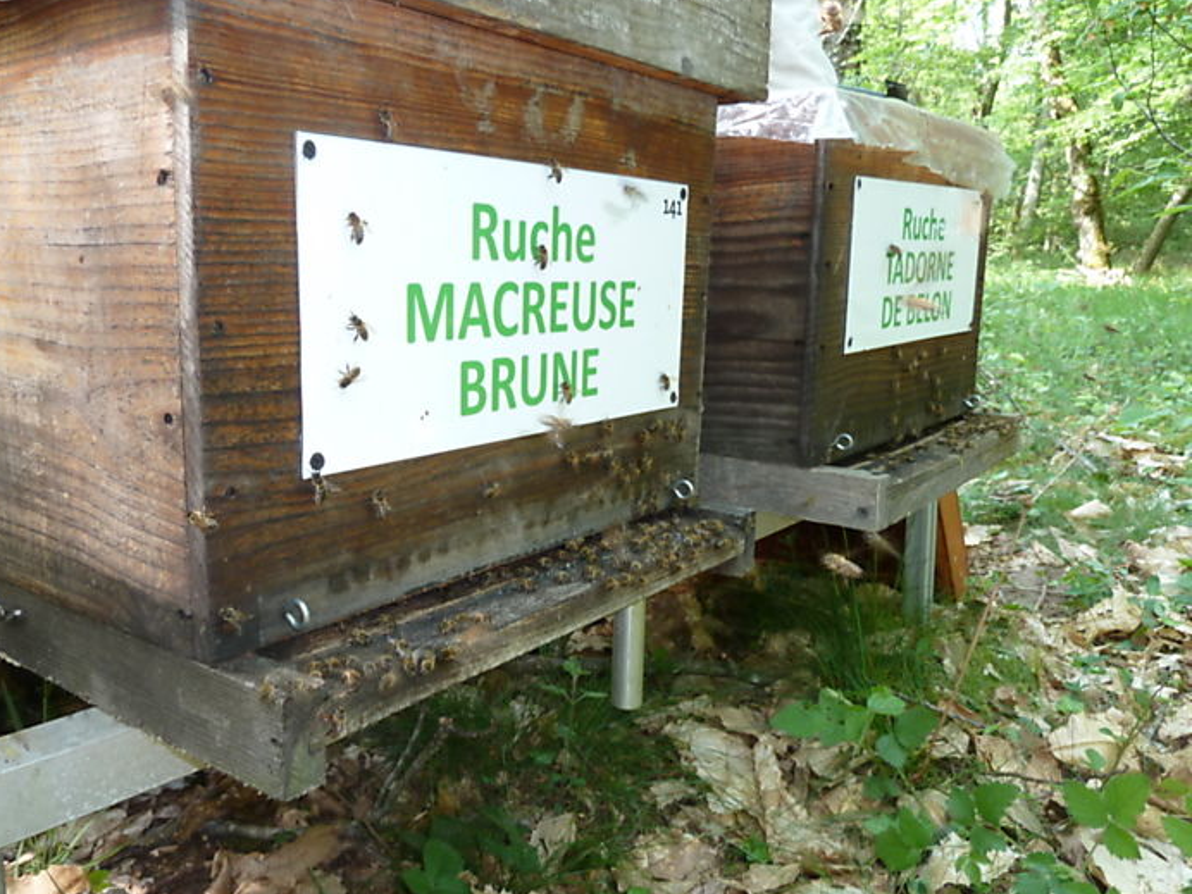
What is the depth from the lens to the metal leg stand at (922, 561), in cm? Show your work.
Edges: (924, 506), (920, 621)
Actual size across the line of sight: about 14.3 cm
Size in pixels = sqrt((924 - 920)^2 + (621 - 506)^2) = 115 px
Focal length: about 990 px
Distance = focal length * actual size / size in pixels = 990 * 14.3 / 115 = 123.1 cm
